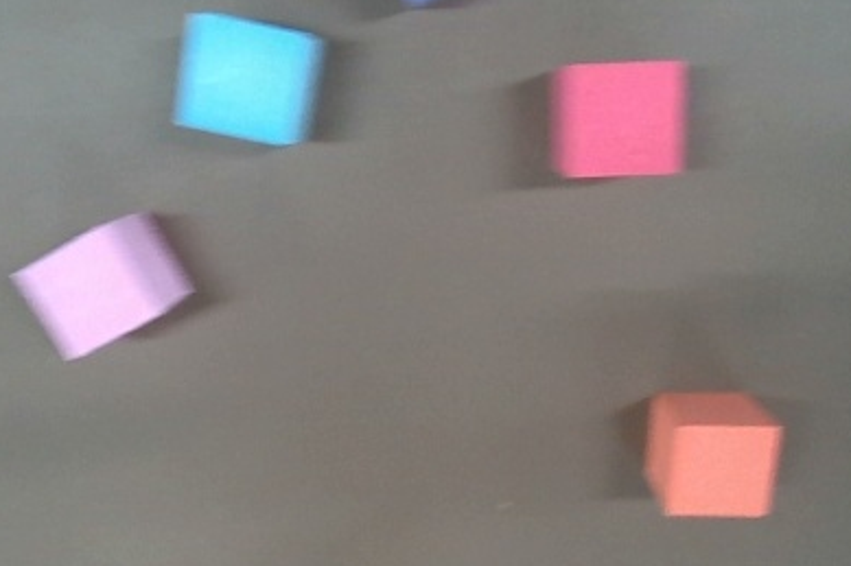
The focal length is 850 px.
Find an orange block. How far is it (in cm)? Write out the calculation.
Location: (714, 440)
Endpoints: (648, 455), (777, 455)
Apparent span = 777 − 648 = 129 px
Physical span ≈ 7.9 cm
Distance = focal length × physical span ÷ apparent span = 850 × 7.9 ÷ 129 = 52.1 cm
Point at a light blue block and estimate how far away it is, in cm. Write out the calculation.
Location: (246, 84)
Endpoints: (236, 137), (259, 21)
Apparent span = √((259 − 236)² + (137 − 21)²) = 118 px
Physical span ≈ 6.2 cm
Distance = focal length × physical span ÷ apparent span = 850 × 6.2 ÷ 118 = 44.7 cm
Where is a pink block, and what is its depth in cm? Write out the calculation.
Location: (114, 276)
Endpoints: (41, 321), (168, 247)
Apparent span = √((168 − 41)² + (321 − 247)²) = 147 px
Physical span ≈ 8.8 cm
Distance = focal length × physical span ÷ apparent span = 850 × 8.8 ÷ 147 = 50.9 cm
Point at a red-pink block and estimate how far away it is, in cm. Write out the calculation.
Location: (620, 112)
Endpoints: (554, 120), (685, 120)
Apparent span = 685 − 554 = 131 px
Physical span ≈ 7.0 cm
Distance = focal length × physical span ÷ apparent span = 850 × 7.0 ÷ 131 = 45.4 cm
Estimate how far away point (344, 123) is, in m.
0.520
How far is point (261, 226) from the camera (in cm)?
53.8
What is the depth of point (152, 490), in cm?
59.1
